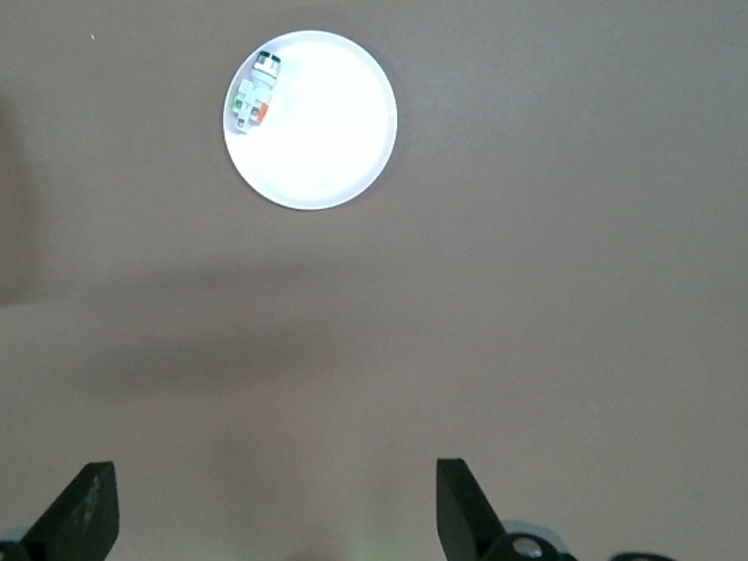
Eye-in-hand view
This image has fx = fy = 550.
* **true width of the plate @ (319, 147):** 0.184 meters.
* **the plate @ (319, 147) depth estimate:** 0.592 meters.
